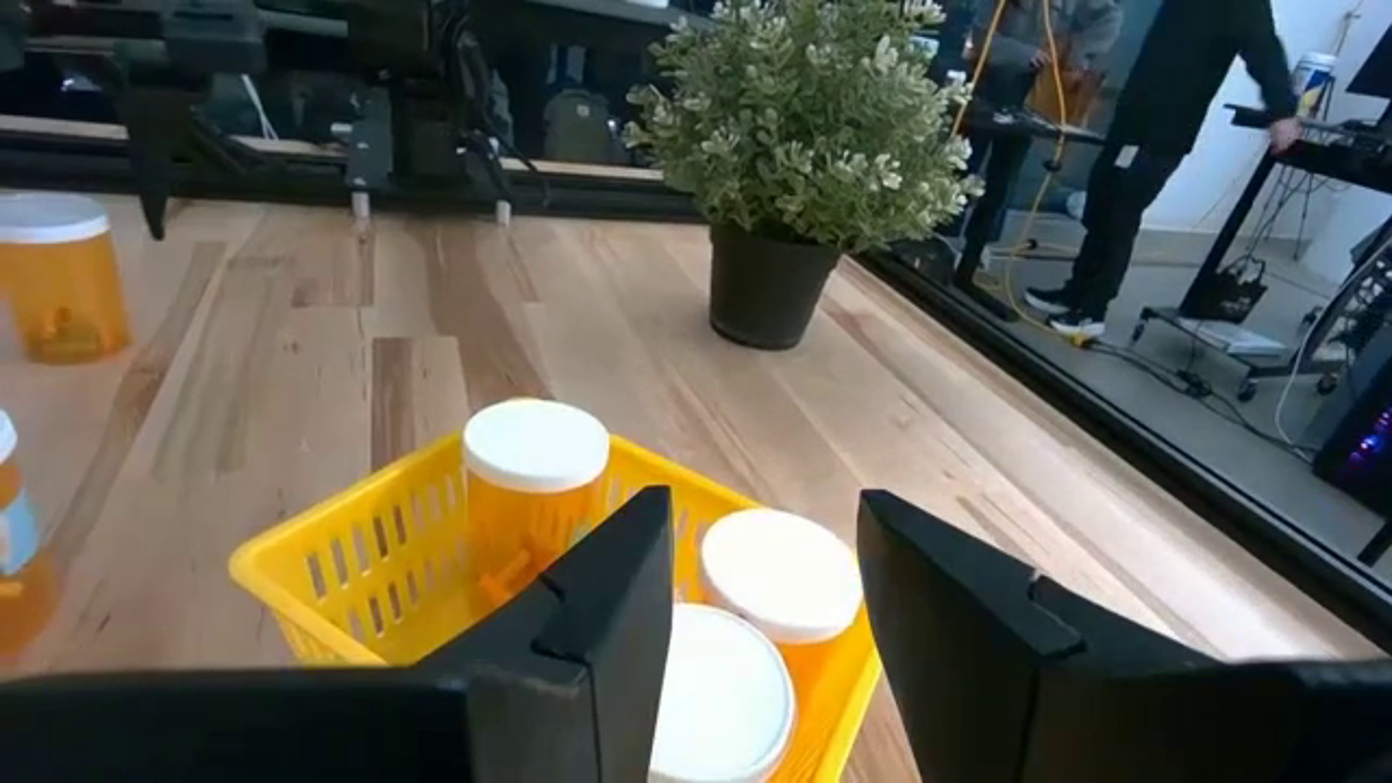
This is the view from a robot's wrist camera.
How far back from the lens is the bottle at 27,566?
[1] 20.4cm
[2] 2.5cm
[3] 5.0cm
[4] 10.1cm

1

How far is it from the white cap at 533,438 over to the bottle at 27,566?
[1] 15.0cm
[2] 7.2cm

1

Give the depth of the yellow basket at 355,568 relative to the camera.
[1] 54.3cm
[2] 20.8cm
[3] 33.6cm
[4] 87.9cm

2

Tell me how wide the white cap at 533,438 is.
[1] 1.8cm
[2] 4.3cm
[3] 2.8cm
[4] 1.2cm

2

Can you tell how far the white cap at 533,438 is from the camera?
[1] 37.8cm
[2] 12.7cm
[3] 21.9cm

3

